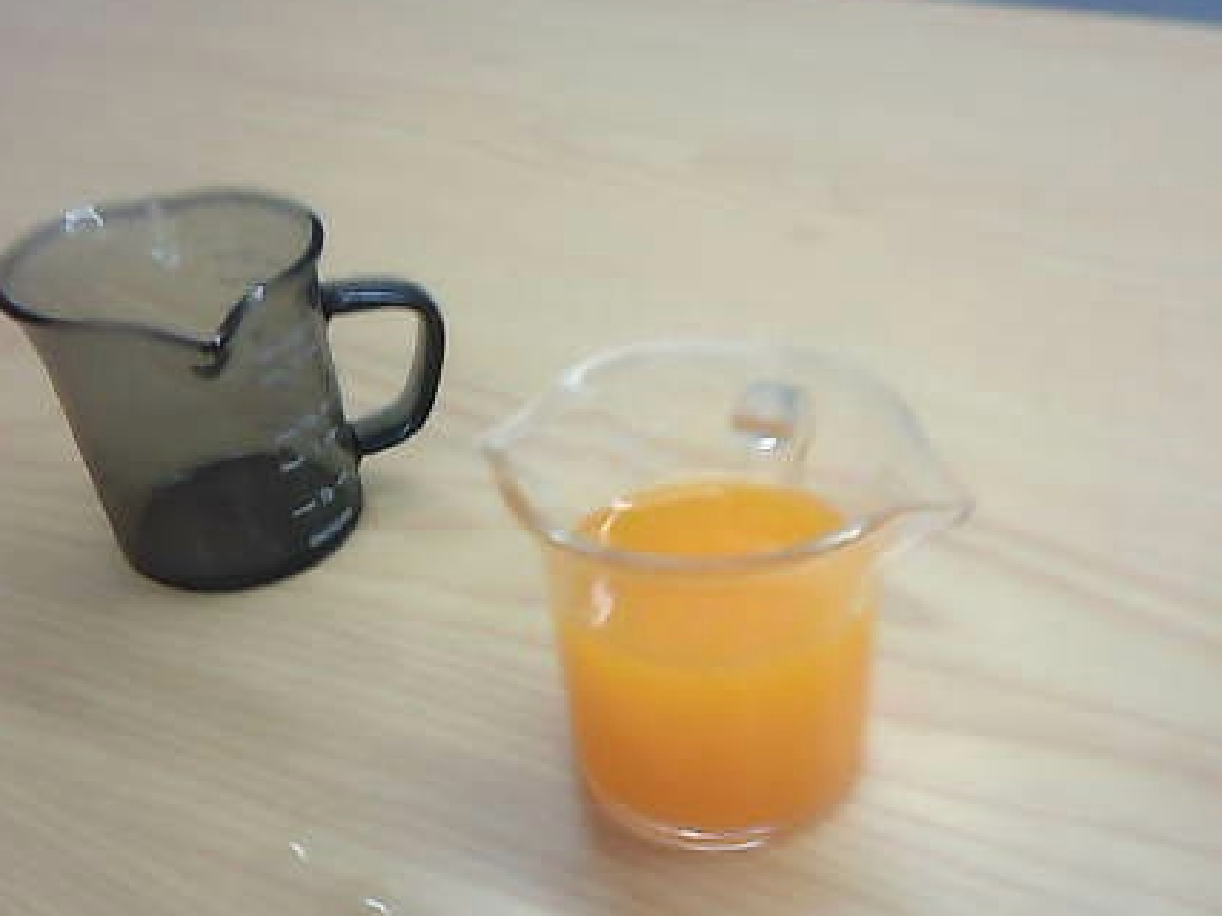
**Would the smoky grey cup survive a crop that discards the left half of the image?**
no

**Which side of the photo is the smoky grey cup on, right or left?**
left

